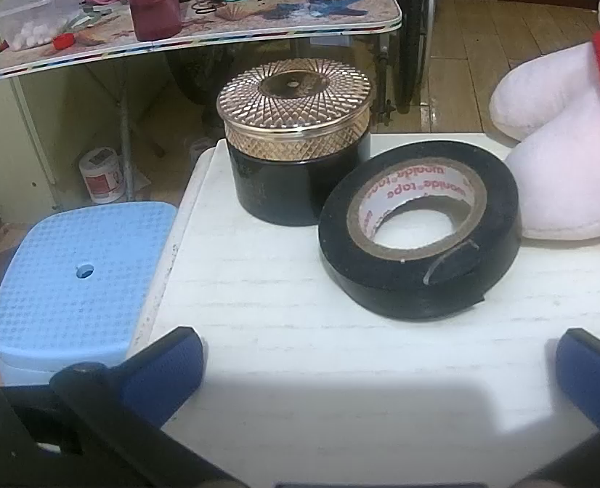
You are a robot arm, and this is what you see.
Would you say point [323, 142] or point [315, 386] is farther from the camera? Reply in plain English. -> Seen from the camera, of point [323, 142] and point [315, 386] the further one is point [323, 142].
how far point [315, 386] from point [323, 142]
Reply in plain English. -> In the real scene, point [315, 386] and point [323, 142] are separated by 8.1 centimeters, point to point.
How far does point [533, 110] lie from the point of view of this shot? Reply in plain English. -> Relative to the camera, point [533, 110] sits at a depth of 19.9 centimeters.
